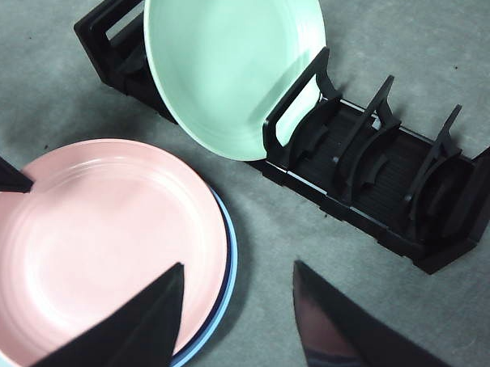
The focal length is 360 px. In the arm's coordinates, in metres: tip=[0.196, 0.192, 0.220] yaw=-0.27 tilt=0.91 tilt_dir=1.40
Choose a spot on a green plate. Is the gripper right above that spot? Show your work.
Green plate: at (226, 53)
Where the gripper would land: (265, 349)
Gap right in the image ≈ -0.025 m
Gap up in the image ≈ 0.238 m
Image right, in the arm's axes = (cos(yaw), sin(yaw)) = (cos(-0.27), sin(-0.27)) = (0.964, -0.267)
Image up, in the arm's axes = (-sin(yaw), cos(yaw)) = (0.267, 0.964)
Move = gap right × image right + gap up × image up = -0.025 × (0.964, -0.267) + 0.238 × (0.267, 0.964) = (0.039, 0.236) m
Target = tip + move = (0.196, 0.192) + (0.039, 0.236) = (0.235, 0.428) m
Length of the move = √(0.039² + 0.236²) = 0.239 m
Lined up (within 0.02 m)? 0.239 ≥ 0.02, so no
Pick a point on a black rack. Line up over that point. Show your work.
Black rack: at (359, 163)
Where the gripper would land: (265, 349)
Gap right in the image ≈ 0.090 m
Gap up in the image ≈ 0.150 m
Image right, in the arm's axes = (cos(yaw), sin(yaw)) = (cos(-0.27), sin(-0.27)) = (0.964, -0.267)
Image up, in the arm's axes = (-sin(yaw), cos(yaw)) = (0.267, 0.964)
Move = gap right × image right + gap up × image up = 0.090 × (0.964, -0.267) + 0.150 × (0.267, 0.964) = (0.127, 0.121) m
Target = tip + move = (0.196, 0.192) + (0.127, 0.121) = (0.323, 0.313) m
Length of the move = √(0.127² + 0.121²) = 0.175 m
Lined up already (within 0.02 m)? 0.175 ≥ 0.02, so no
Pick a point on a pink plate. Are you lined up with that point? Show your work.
Pink plate: at (114, 211)
Where the gripper would land: (265, 349)
Gap right in the image ≈ -0.139 m
Gap up in the image ≈ 0.118 m
Image right, in the arm's axes = (cos(yaw), sin(yaw)) = (cos(-0.27), sin(-0.27)) = (0.964, -0.267)
Image up, in the arm's axes = (-sin(yaw), cos(yaw)) = (0.267, 0.964)
Move = gap right × image right + gap up × image up = -0.139 × (0.964, -0.267) + 0.118 × (0.267, 0.964) = (-0.102, 0.151) m
Target = tip + move = (0.196, 0.192) + (-0.102, 0.151) = (0.094, 0.343) m
Length of the move = √((-0.102)² + 0.151²) = 0.182 m
Lined up (within 0.02 m)? 0.182 ≥ 0.02, so no
